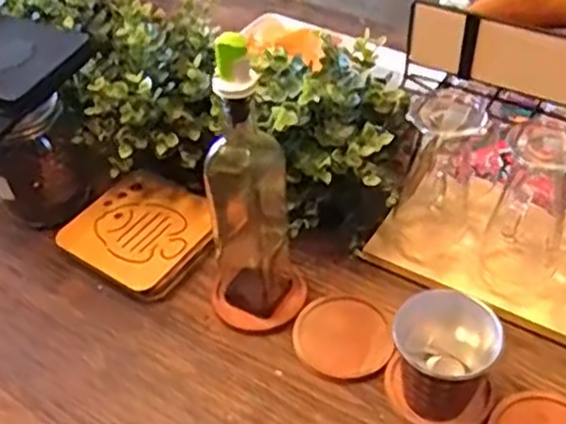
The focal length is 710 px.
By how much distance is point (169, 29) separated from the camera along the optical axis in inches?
31.53

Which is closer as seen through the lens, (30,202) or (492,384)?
(492,384)

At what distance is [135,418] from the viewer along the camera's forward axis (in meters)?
0.646

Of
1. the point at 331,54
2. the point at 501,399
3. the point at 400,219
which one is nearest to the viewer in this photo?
the point at 501,399

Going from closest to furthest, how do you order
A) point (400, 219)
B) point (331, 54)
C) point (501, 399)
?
point (501, 399), point (331, 54), point (400, 219)

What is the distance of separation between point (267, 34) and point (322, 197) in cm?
35.3

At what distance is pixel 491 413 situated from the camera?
0.631 metres

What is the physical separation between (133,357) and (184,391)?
6.7 centimetres

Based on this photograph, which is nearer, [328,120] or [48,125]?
[328,120]

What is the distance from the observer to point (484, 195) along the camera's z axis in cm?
77.0

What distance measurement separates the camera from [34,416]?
0.647 meters

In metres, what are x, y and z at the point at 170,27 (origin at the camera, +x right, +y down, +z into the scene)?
(-0.129, -0.212, 0.807)

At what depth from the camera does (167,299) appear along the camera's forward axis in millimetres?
745

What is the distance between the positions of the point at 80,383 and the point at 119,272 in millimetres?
129

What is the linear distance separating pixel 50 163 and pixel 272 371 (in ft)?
1.122

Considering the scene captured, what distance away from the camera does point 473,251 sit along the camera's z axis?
2.406ft

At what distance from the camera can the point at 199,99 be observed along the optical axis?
0.749 meters

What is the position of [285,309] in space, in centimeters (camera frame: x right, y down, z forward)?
(0.3, 10.0, 72.7)

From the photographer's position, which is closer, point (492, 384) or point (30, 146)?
point (492, 384)

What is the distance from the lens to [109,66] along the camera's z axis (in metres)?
0.819

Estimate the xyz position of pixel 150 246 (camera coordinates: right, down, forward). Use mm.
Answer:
(-146, 38, 774)

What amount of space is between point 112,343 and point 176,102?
255 millimetres

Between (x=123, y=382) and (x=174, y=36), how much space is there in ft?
1.259
